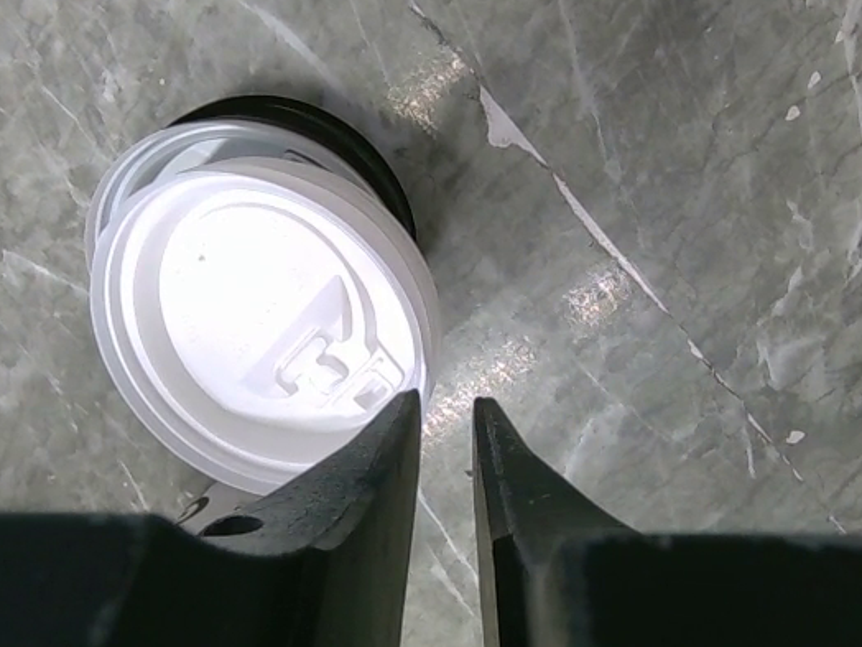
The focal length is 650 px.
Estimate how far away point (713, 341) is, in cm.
23.3
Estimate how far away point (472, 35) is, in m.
0.20
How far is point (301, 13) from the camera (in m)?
0.20
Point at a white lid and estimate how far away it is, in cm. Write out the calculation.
Position in the image: (264, 302)
Endpoints: (120, 390), (402, 228)
Span in pixels = √((402 − 120)² + (390 − 228)²) = 325 px
True span ≈ 8.6 cm
Depth = focal length × true span / span in pixels = 650 × 8.6 / 325 = 17.2 cm
